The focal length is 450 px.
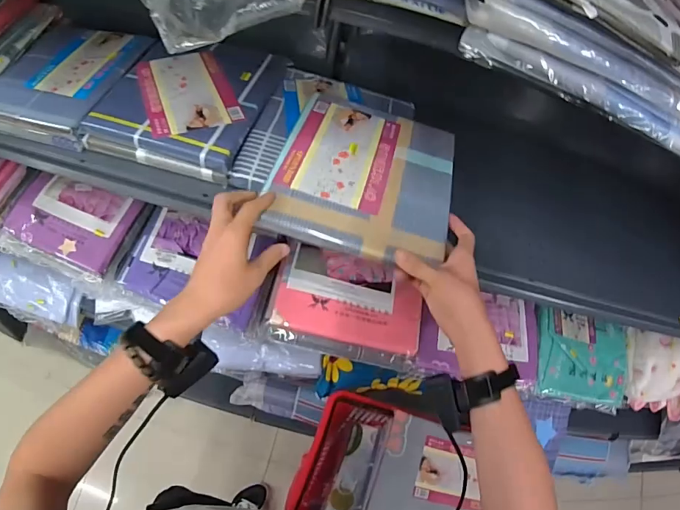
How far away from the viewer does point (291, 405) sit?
140.9 centimetres

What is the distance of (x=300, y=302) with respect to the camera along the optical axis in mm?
828

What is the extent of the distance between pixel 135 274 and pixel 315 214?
0.457 meters

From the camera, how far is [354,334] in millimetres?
820

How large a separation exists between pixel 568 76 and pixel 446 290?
262mm

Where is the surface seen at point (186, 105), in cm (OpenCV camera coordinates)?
(-22.4, -22.1, 61.6)

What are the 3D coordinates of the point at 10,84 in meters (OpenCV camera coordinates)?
(-0.557, -0.285, 0.580)

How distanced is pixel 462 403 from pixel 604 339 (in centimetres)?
68.0

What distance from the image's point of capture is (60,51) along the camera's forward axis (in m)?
0.648

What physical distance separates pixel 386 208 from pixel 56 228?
2.196ft

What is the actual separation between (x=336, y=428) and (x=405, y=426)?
0.278m

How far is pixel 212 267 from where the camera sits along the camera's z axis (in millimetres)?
458

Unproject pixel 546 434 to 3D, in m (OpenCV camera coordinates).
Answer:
(0.567, 0.489, 1.064)

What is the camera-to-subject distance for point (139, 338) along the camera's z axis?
404 millimetres

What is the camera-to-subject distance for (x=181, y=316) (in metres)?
0.430

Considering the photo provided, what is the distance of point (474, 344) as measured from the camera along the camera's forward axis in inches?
18.75

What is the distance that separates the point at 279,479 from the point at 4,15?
158.6cm

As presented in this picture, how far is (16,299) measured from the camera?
3.544ft
